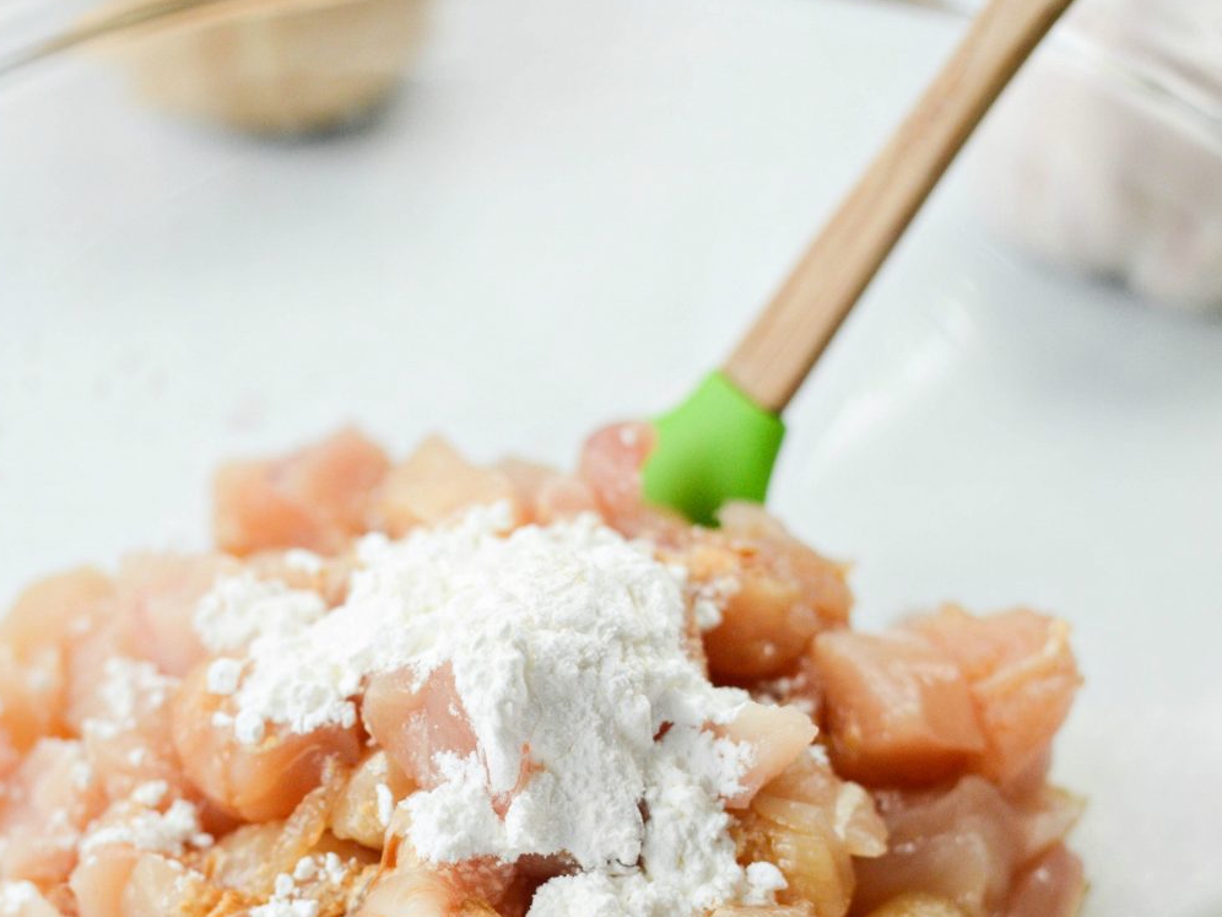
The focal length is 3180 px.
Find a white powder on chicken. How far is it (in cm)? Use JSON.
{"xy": [536, 724], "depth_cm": 40.7}
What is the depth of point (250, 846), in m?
0.432
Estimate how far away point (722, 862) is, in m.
0.412
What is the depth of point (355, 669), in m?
0.420
